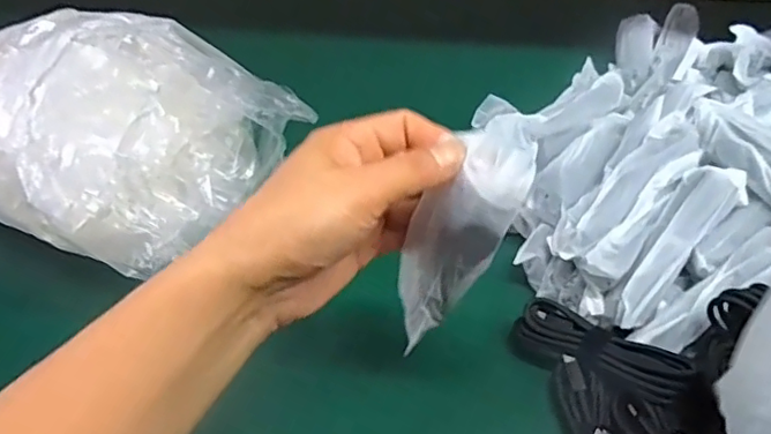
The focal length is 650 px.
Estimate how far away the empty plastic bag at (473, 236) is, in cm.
32.8
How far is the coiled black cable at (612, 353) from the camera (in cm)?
38.2
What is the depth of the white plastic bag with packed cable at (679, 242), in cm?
39.8
